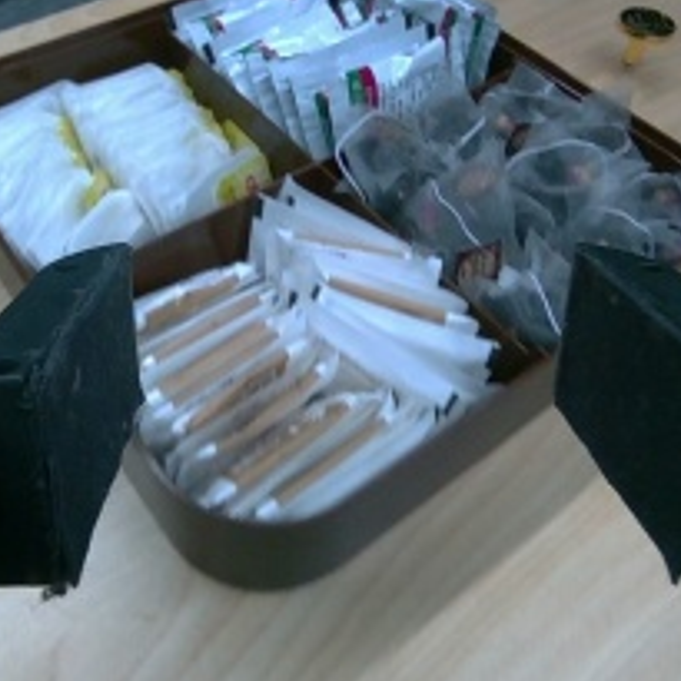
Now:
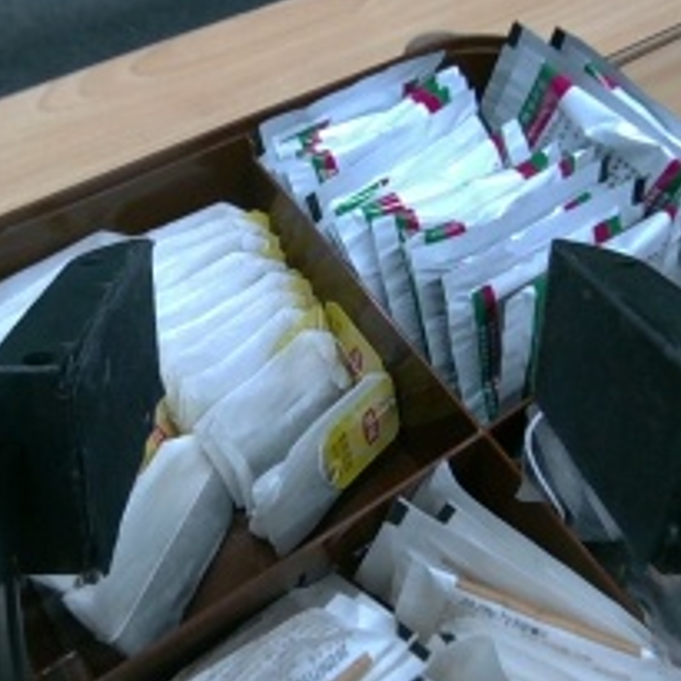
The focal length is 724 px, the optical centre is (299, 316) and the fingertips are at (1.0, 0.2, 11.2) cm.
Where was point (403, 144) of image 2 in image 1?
[272, 16]
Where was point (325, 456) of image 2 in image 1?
[218, 198]
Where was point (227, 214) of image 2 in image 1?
[153, 70]
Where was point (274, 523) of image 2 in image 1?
[181, 227]
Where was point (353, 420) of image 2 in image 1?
[238, 179]
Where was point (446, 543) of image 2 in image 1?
[289, 220]
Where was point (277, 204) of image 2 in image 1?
[189, 64]
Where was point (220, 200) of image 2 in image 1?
[147, 61]
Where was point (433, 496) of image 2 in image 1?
[282, 194]
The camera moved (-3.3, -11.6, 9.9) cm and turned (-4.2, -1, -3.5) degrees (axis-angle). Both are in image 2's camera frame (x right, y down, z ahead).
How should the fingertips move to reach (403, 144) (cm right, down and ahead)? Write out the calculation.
Same point in image 1: (272, 16)
Lens distortion: small
With the camera's turn undone = (272, 16) rotated by (4.2, 1, 3.5) degrees = (305, -49)
Disparity in y = -49 - 144 = -193 px
Pixels from centre = -49 - 316 = -365 px
Depth = (focal length × move down - pixels from centre × move ahead) / disparity = (724 × (-11.6) - (-365) × 9.9) / (-193) = (-8398.4 - (-3613.5)) / (-193) = -4784.9 / (-193) = 24.8 cm
Right of the camera = (x - centre x) × depth / focal length = (403 - 299) × 24.8 / 724 = 3.6 cm
Down from the camera = (y - centre y) × depth / focal length = (144 - 316) × 24.8 / 724 = -5.9 cm
Offset = (right, down, depth) - fingertips = (3.6, -5.9, 24.8) - (1.0, 0.2, 11.2) = (2.6, -6.1, 13.6) cm
Would closing now pinch that exact spot? no
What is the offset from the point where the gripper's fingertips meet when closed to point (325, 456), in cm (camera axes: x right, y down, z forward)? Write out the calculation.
Same point in image 1: (218, 198)
Lens distortion: small
With the camera's turn undone = (218, 198) rotated by (4.2, 1, 3.5) degrees = (239, 139)
Disparity in y = 139 - 456 = -317 px
Pixels from centre = 139 - 316 = -177 px
Depth = (focal length × move down - pixels from centre × move ahead) / disparity = (724 × (-11.6) - (-177) × 9.9) / (-317) = (-8398.4 - (-1752.3)) / (-317) = -6646.1 / (-317) = 21.0 cm
Right of the camera = (x - centre x) × depth / focal length = (325 - 299) × 21.0 / 724 = 0.8 cm
Down from the camera = (y - centre y) × depth / focal length = (456 - 316) × 21.0 / 724 = 4.1 cm
Offset = (right, down, depth) - fingertips = (0.8, 4.1, 21.0) - (1.0, 0.2, 11.2) = (-0.2, 3.9, 9.8) cm
Would closing now pinch that exact spot? no
